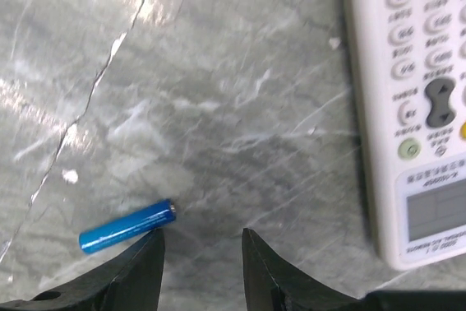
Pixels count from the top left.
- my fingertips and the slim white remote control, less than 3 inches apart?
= No
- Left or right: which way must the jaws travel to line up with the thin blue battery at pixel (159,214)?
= left
